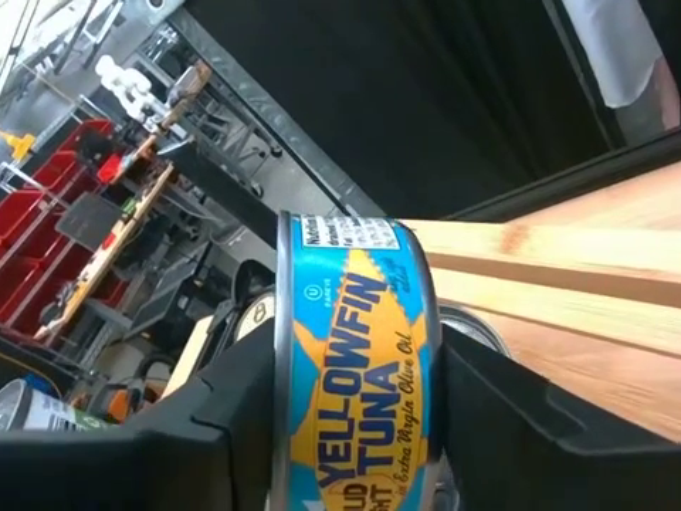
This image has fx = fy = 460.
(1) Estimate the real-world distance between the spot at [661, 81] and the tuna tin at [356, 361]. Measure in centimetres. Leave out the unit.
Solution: 135
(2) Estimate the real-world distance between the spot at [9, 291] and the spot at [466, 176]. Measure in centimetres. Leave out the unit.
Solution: 355
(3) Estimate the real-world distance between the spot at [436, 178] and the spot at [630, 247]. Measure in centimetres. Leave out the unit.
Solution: 139
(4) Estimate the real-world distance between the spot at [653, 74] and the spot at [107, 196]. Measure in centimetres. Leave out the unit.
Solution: 376
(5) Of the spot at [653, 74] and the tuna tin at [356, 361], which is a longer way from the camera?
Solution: spot at [653, 74]
